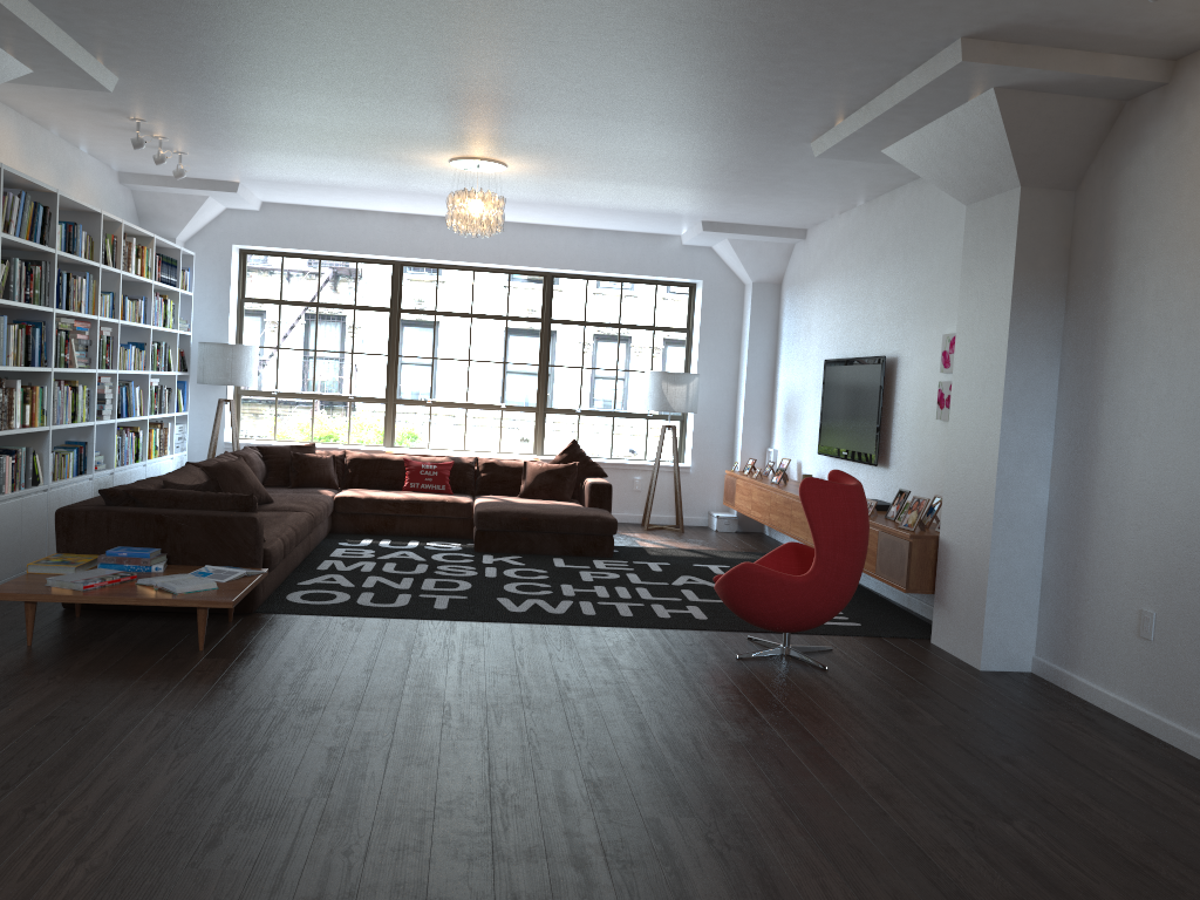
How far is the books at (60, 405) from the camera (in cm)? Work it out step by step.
Opposite edges: (57, 380), (61, 424)
Actual span ≈ 28.8 cm
Span in pixels = √((61 − 57)² + (424 − 380)²) = 44 px
Focal length ≈ 1040 px
Depth = focal length × actual span ÷ span in pixels = 1040 × 28.8 ÷ 44 = 680.7 cm
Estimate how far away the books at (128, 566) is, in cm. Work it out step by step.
Opposite edges: (97, 567), (165, 566)
Actual span ≈ 35.8 cm
Span in pixels = √((165 − 97)² + (567 − 566)²) = 68 px
Depth = focal length × actual span ÷ span in pixels = 1040 × 35.8 ÷ 68 = 547.5 cm
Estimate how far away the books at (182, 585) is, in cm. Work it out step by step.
Opposite edges: (138, 585), (209, 578)
Actual span ≈ 35.1 cm
Span in pixels = √((209 − 138)² + (585 − 578)²) = 71 px
Depth = focal length × actual span ÷ span in pixels = 1040 × 35.1 ÷ 71 = 514.1 cm
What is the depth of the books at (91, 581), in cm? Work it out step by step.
Opposite edges: (49, 586), (130, 572)
Actual span ≈ 40.1 cm
Span in pixels = √((130 − 49)² + (586 − 572)²) = 82 px
Depth = focal length × actual span ÷ span in pixels = 1040 × 40.1 ÷ 82 = 508.6 cm
